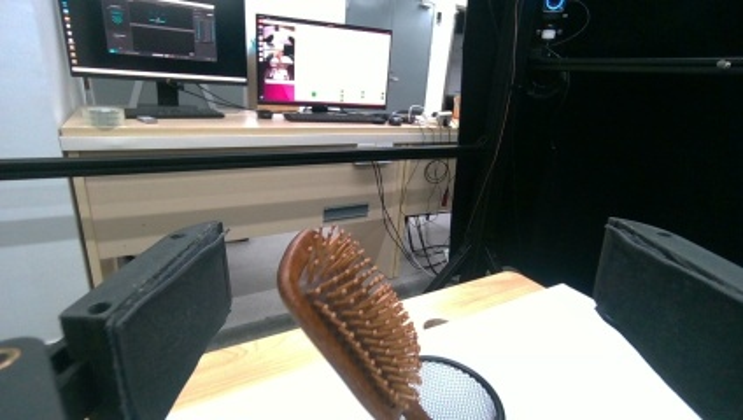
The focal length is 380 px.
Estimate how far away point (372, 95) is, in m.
1.807
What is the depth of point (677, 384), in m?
0.072
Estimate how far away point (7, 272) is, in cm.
106.9
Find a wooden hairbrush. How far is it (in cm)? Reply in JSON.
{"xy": [344, 305], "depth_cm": 20.9}
